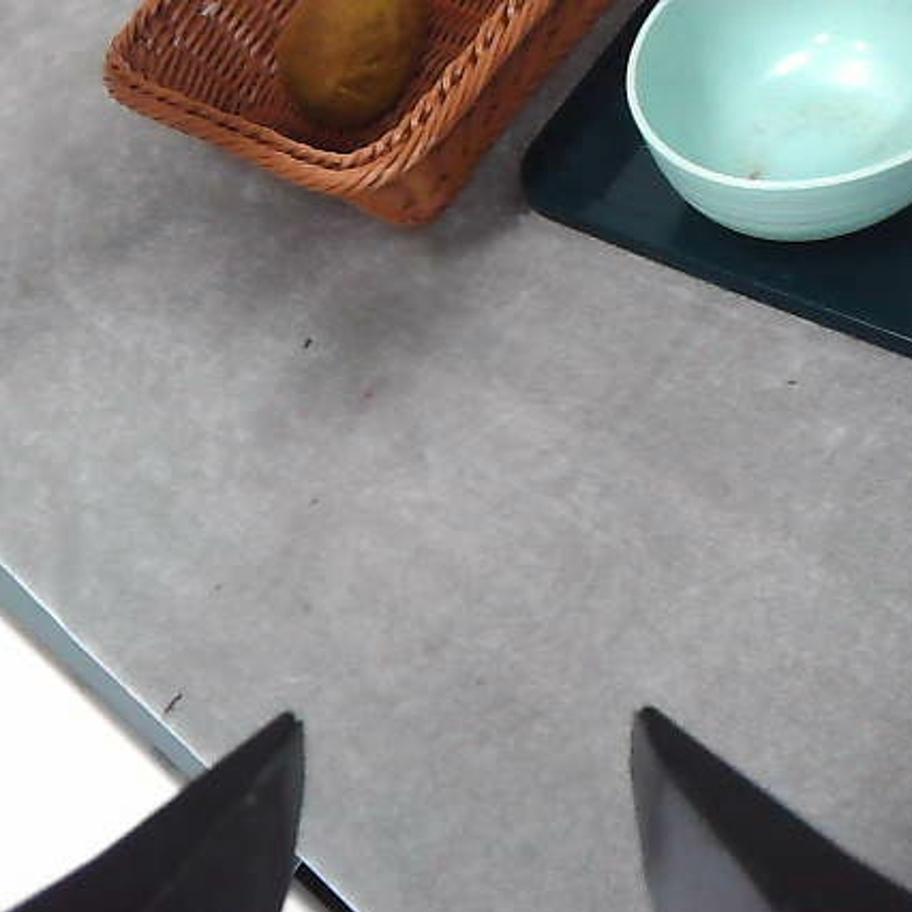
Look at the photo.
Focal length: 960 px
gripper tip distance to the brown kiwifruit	371 millimeters
